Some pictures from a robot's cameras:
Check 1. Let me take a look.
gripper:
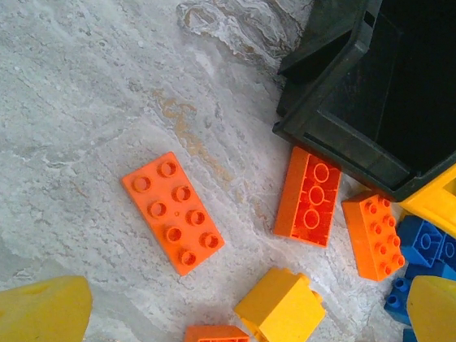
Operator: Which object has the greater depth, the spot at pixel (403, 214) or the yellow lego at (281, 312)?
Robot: the spot at pixel (403, 214)
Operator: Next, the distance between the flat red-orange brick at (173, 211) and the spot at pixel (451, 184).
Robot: 11.5 inches
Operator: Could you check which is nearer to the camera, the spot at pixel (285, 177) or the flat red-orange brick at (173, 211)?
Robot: the flat red-orange brick at (173, 211)
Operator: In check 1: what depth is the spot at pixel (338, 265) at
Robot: 9.5 inches
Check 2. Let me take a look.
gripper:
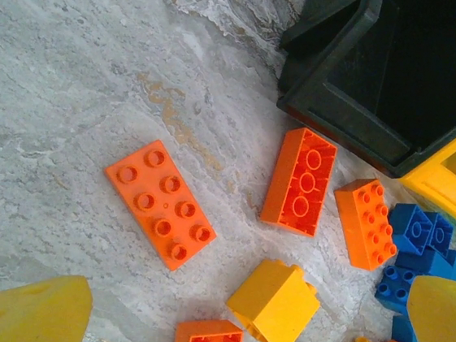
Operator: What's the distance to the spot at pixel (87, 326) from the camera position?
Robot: 6.2 inches
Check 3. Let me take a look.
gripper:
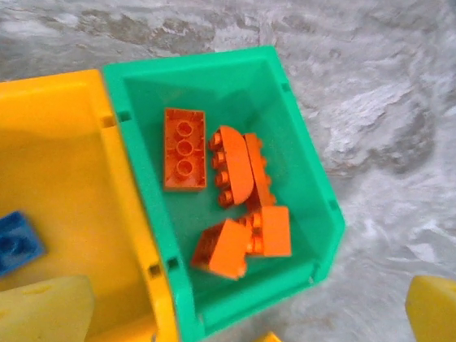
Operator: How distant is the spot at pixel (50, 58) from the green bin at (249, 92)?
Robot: 6.5 inches
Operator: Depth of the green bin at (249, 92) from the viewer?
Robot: 10.4 inches
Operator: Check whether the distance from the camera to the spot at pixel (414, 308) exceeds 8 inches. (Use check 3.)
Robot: nope
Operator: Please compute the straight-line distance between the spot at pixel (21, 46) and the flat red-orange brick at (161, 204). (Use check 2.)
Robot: 3.8 inches
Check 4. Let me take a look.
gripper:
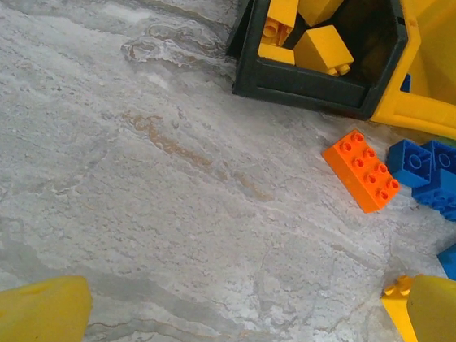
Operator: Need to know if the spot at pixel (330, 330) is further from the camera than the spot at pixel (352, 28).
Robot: nope
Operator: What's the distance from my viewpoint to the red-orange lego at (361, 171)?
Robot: 9.9 inches
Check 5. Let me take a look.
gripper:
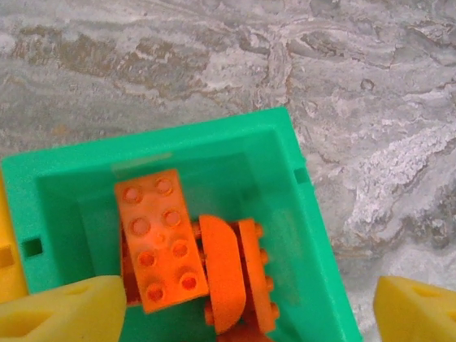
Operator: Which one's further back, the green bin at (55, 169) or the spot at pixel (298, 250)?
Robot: the spot at pixel (298, 250)
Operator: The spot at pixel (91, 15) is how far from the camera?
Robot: 8.6 inches
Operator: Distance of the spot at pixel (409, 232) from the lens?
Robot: 9.9 inches
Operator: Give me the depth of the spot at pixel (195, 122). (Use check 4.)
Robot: 9.7 inches
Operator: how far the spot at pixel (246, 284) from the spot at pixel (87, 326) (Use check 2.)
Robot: 3.5 inches
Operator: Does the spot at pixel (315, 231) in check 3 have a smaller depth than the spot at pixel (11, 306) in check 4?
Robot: nope
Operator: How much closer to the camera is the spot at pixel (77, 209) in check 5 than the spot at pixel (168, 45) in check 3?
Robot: 4.6 inches
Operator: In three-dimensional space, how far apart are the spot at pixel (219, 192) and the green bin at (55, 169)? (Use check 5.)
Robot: 4.4 inches
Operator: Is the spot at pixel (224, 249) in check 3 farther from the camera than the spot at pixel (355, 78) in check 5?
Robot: nope
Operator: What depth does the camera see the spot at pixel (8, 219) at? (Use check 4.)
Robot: 7.5 inches
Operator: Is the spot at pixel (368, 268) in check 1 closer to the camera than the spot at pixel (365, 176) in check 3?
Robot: yep
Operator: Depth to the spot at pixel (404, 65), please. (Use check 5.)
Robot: 11.2 inches
